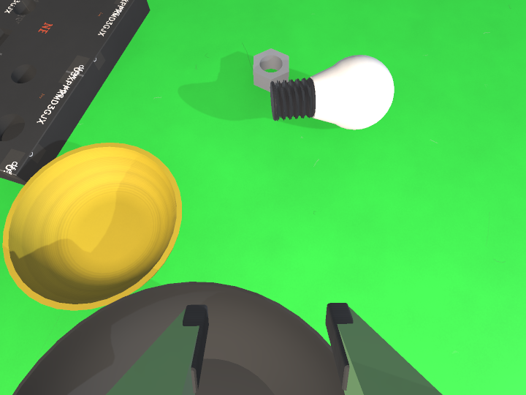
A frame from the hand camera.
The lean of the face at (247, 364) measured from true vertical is 58°.
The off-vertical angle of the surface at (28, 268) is 29°.
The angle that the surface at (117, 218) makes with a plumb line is 90°.
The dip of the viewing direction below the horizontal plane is 67°.
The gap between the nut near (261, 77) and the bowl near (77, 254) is 96mm.
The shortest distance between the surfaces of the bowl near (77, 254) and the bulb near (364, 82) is 73mm.
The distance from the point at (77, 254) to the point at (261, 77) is 167mm.
